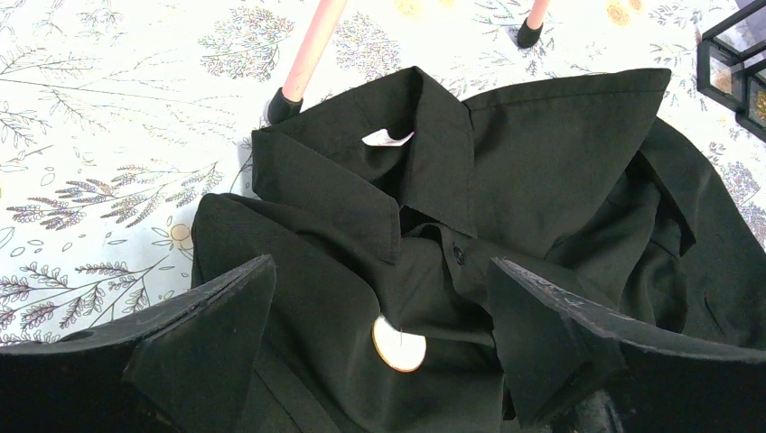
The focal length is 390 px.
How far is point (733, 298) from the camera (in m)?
0.395
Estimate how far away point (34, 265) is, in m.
0.208
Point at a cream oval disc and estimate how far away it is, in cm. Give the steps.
Location: (400, 346)
Opposite edges: (387, 363), (403, 332)
Apparent size = sqrt((403 - 387)**2 + (363 - 332)**2) = 35 px
Physical size ~ 2.2 cm
Depth = focal length * physical size / apparent size = 390 * 2.2 / 35 = 24.5 cm
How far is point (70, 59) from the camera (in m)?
0.234
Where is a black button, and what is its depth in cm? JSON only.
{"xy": [455, 250], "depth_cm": 26.3}
